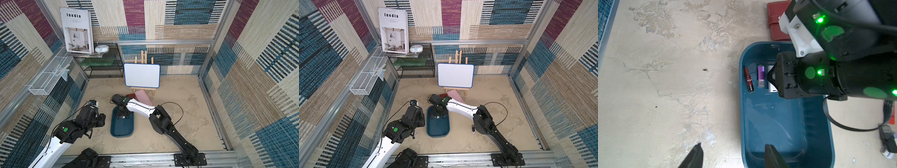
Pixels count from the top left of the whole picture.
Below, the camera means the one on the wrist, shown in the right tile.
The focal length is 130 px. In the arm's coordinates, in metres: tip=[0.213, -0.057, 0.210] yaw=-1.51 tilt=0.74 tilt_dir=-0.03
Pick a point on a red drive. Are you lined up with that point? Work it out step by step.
Red drive: at (748, 80)
Going straight down, the gripper lands at: (729, 128)
Error right in the picture ≈ 0.043 m
Error up in the picture ≈ 0.099 m
Picture right, in the arm's axes = (cos(yaw), sin(yaw)) = (cos(-1.51), sin(-1.51)) = (0.061, -0.998)
Picture up, in the arm's axes = (-sin(yaw), cos(yaw)) = (0.998, 0.061)
Move = error right × picture right + error up × picture up = 0.043 × (0.061, -0.998) + 0.099 × (0.998, 0.061) = (0.101, -0.037) m
Target = tip + move = (0.213, -0.057) + (0.101, -0.037) = (0.314, -0.094) m
Distance to move = √(0.101² + (-0.037)²) = 0.108 m
Lined up (within 0.02 m)? 0.108 ≥ 0.02, so no
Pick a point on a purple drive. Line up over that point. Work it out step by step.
Purple drive: at (761, 75)
Going straight down, the gripper lands at: (729, 128)
Error right in the picture ≈ 0.076 m
Error up in the picture ≈ 0.113 m
Picture right, in the arm's axes = (cos(yaw), sin(yaw)) = (cos(-1.51), sin(-1.51)) = (0.061, -0.998)
Picture up, in the arm's axes = (-sin(yaw), cos(yaw)) = (0.998, 0.061)
Move = error right × picture right + error up × picture up = 0.076 × (0.061, -0.998) + 0.113 × (0.998, 0.061) = (0.117, -0.069) m
Target = tip + move = (0.213, -0.057) + (0.117, -0.069) = (0.330, -0.126) m
Distance to move = √(0.117² + (-0.069)²) = 0.136 m
Lined up to begin with (within 0.02 m)? 0.136 ≥ 0.02, so no
